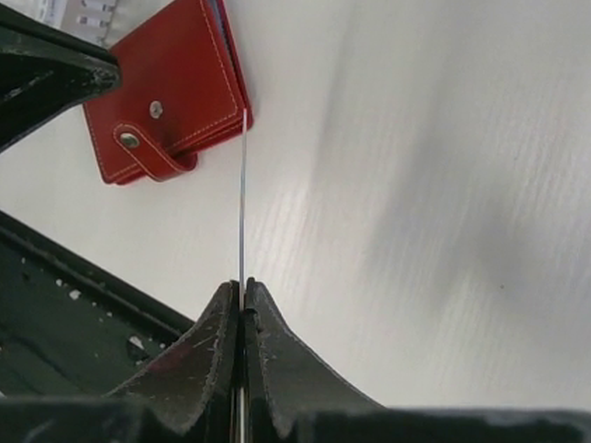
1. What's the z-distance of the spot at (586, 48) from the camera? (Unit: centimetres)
19.7 centimetres
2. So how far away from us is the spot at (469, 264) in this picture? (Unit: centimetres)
22.4 centimetres
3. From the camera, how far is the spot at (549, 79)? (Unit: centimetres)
20.4 centimetres
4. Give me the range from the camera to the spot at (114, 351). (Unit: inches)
13.4 inches
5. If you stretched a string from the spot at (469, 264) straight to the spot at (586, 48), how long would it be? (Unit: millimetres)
88 millimetres
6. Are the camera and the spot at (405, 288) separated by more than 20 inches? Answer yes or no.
no
